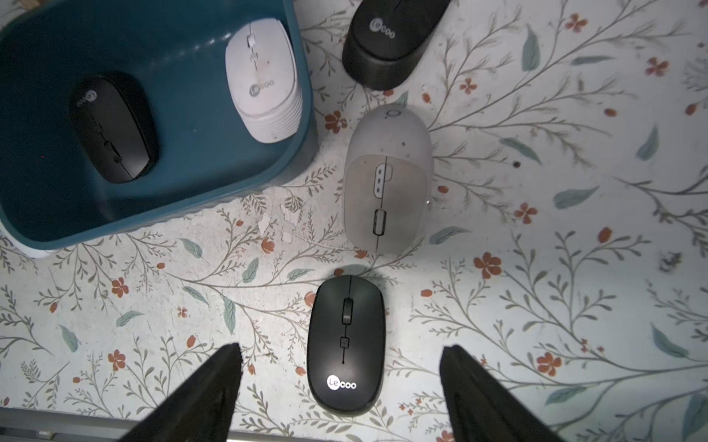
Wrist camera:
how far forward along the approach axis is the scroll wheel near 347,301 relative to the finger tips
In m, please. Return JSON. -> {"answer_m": 0.077}
